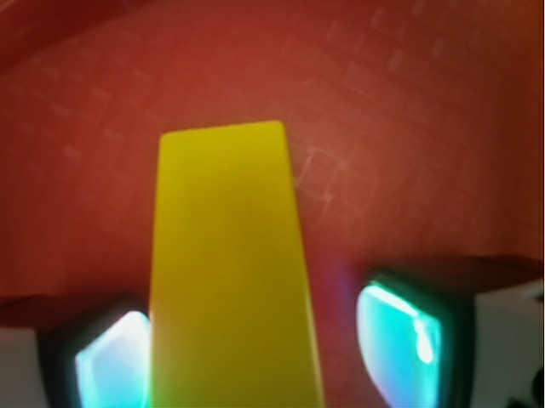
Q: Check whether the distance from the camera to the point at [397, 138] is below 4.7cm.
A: No
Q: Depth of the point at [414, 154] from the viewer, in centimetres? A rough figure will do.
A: 9cm
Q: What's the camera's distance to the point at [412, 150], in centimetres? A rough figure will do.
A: 9cm
